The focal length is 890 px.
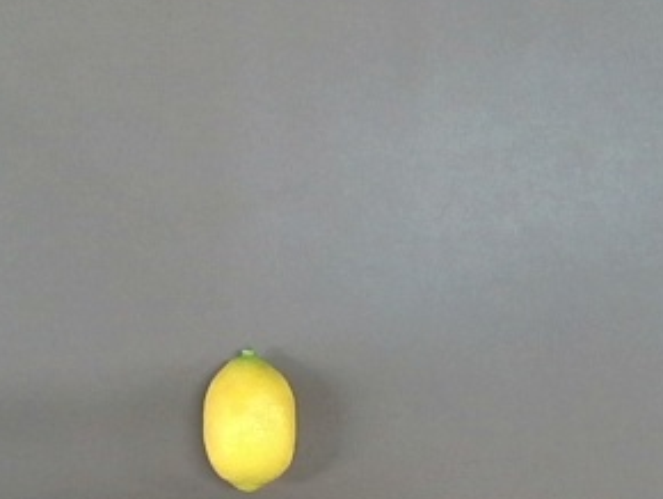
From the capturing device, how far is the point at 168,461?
2.012 feet

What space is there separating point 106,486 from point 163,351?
0.105 m

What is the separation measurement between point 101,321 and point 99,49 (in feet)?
0.610

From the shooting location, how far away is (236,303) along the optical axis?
61.4cm

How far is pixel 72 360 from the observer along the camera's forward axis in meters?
0.618

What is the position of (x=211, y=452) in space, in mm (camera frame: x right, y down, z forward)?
(-78, 132, 567)

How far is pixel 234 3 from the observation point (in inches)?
24.38

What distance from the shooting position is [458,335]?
0.607 m

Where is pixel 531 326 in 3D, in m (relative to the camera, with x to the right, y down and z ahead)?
(0.138, 0.053, 0.606)

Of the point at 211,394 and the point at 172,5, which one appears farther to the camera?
the point at 172,5

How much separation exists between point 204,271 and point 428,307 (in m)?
0.157

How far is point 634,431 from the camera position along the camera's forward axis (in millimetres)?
601

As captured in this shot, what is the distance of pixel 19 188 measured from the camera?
2.041ft

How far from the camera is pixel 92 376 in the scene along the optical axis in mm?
617

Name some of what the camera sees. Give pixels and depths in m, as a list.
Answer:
- lemon [250,424]: 0.553 m

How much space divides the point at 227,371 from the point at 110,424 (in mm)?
104
